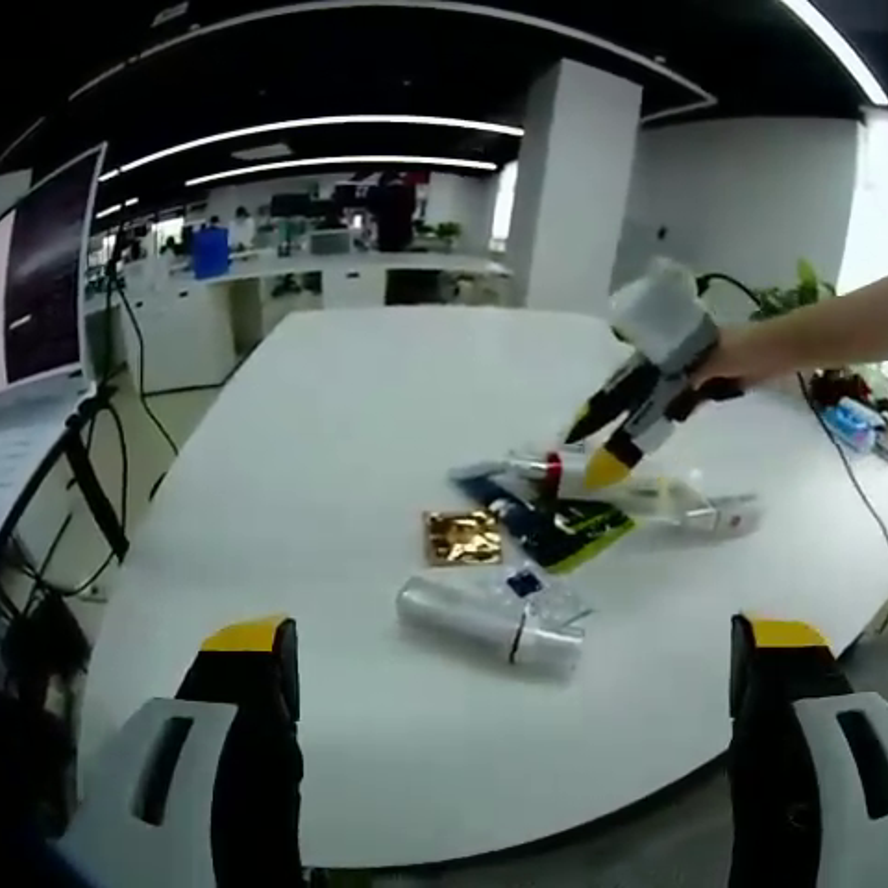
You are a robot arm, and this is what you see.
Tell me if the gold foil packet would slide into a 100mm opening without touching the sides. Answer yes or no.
Yes.
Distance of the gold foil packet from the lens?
~322mm.
